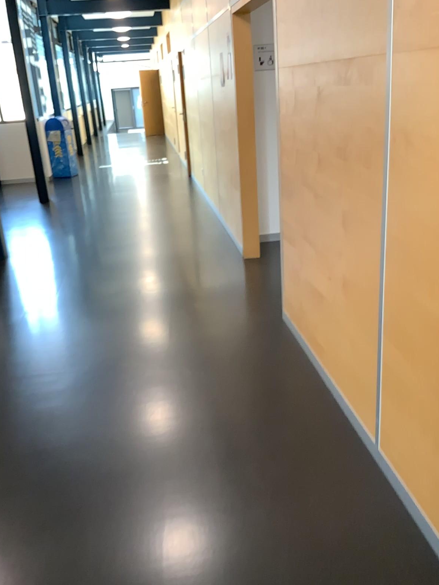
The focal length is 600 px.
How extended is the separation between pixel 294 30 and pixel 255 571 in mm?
2393

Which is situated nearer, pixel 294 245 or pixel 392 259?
pixel 392 259

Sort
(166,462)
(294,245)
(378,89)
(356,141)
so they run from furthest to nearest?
(294,245)
(166,462)
(356,141)
(378,89)

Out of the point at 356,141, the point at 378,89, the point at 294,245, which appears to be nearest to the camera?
the point at 378,89

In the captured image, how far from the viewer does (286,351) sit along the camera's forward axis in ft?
12.0

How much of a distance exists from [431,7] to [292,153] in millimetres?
1522

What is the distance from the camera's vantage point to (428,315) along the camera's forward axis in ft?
5.99

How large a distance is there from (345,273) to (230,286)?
2293 millimetres

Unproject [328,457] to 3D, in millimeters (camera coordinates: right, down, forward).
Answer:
(468, 709, 2557)

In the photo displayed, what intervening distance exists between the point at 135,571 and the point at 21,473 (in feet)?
2.73

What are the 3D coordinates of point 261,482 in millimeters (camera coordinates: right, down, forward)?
(170, 773, 2419)

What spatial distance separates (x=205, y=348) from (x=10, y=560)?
1888mm

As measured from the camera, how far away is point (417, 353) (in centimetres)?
193

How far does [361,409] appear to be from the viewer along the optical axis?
2557 millimetres

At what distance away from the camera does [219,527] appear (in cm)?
218

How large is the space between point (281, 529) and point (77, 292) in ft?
10.4

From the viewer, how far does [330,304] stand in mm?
2844

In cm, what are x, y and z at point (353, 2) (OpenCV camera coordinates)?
(48, -103, 214)

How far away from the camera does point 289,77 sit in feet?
10.1

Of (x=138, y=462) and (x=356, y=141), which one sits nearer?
(x=356, y=141)

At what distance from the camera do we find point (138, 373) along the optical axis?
11.4 ft

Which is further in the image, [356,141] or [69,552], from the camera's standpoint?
[356,141]

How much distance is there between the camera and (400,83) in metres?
1.83
